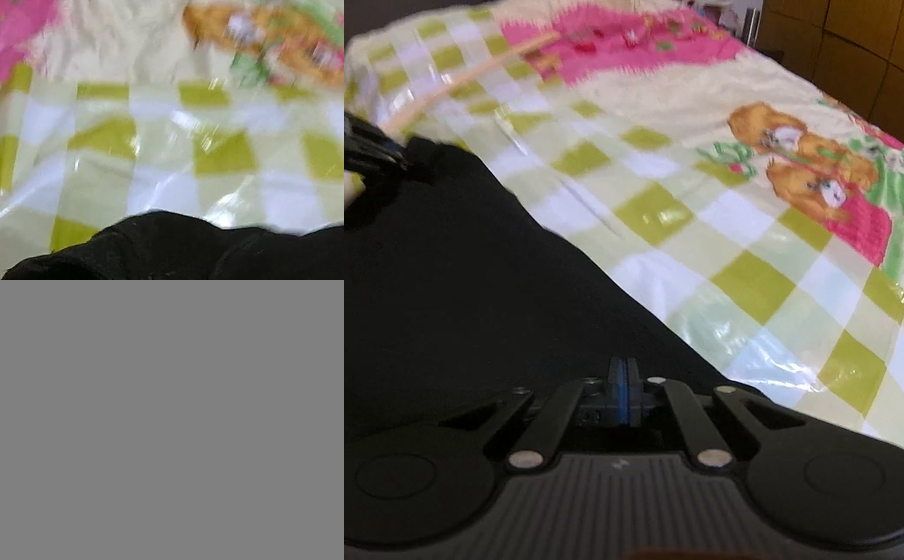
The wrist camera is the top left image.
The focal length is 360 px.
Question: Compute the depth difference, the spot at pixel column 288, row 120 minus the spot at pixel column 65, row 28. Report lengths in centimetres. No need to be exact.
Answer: -12

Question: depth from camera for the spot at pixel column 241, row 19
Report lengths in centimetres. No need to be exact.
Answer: 59

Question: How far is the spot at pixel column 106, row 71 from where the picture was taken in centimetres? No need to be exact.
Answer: 40

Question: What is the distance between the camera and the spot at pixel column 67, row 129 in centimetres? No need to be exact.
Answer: 30

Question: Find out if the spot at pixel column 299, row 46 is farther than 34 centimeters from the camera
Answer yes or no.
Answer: Yes.

